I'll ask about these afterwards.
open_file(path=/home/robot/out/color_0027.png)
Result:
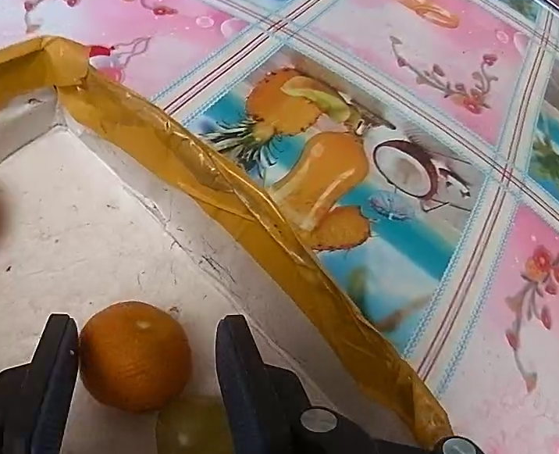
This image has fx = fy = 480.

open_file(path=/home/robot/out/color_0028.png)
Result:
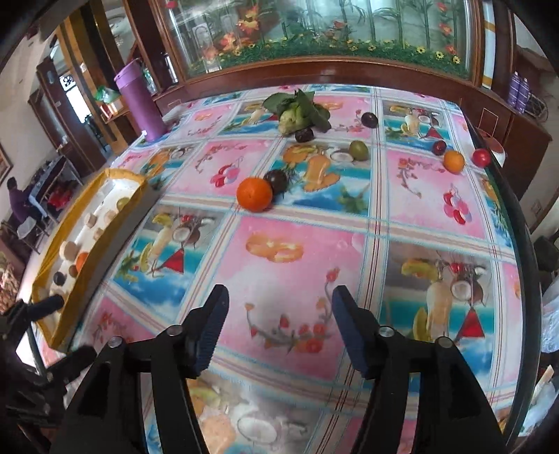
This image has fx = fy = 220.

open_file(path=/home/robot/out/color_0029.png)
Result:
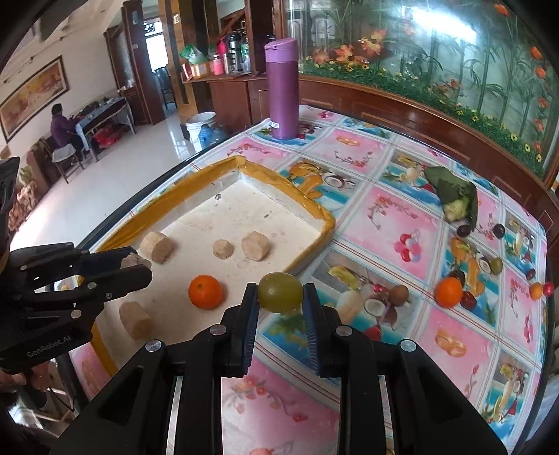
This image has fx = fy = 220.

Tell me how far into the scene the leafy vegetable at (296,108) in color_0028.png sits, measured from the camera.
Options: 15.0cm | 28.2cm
28.2cm
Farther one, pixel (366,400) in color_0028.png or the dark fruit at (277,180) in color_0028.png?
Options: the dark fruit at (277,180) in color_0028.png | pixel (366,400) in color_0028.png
the dark fruit at (277,180) in color_0028.png
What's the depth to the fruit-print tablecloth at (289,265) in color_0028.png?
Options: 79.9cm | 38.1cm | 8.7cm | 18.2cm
18.2cm
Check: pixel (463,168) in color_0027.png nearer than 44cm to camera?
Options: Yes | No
Yes
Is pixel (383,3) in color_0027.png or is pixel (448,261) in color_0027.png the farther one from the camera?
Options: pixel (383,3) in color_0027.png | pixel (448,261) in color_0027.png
pixel (383,3) in color_0027.png
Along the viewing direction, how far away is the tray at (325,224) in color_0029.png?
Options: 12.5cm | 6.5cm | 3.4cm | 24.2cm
24.2cm
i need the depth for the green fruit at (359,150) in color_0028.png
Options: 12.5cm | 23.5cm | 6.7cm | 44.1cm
23.5cm
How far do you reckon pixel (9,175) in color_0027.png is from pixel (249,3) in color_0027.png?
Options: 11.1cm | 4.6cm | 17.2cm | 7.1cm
17.2cm
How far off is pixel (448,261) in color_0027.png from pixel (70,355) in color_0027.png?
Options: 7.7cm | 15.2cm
15.2cm
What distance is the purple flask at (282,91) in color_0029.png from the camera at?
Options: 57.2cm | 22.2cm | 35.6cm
35.6cm
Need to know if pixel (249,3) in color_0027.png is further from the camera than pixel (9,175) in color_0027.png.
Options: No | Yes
Yes
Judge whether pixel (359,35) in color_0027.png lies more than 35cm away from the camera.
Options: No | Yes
No
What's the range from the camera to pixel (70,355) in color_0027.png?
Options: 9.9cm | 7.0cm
9.9cm
